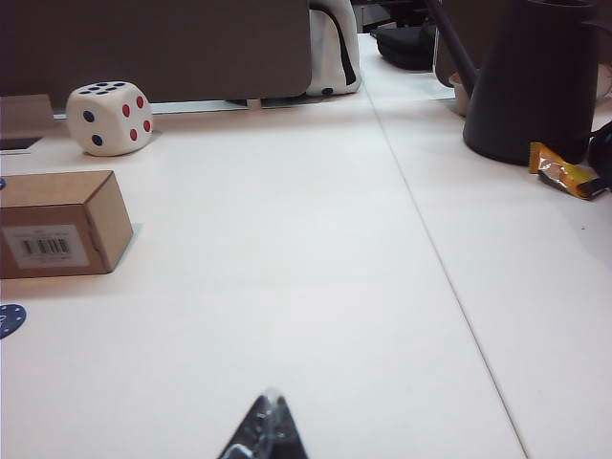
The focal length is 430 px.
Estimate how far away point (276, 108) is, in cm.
74.7
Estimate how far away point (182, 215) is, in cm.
45.0
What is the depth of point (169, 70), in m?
0.707
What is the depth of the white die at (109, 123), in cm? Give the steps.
Physical size ≈ 10.4 cm
Endpoints: (109, 81), (109, 156)
Apparent size = 156 - 81 = 75 px
Depth = focal length · physical size / apparent size = 430 · 10.4 / 75 = 59.6 cm
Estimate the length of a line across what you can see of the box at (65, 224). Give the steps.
Physical size ≈ 9.1 cm
Endpoints: (64, 172), (67, 275)
Apparent size = √((67 - 64)² + (275 - 172)²) = 103 px
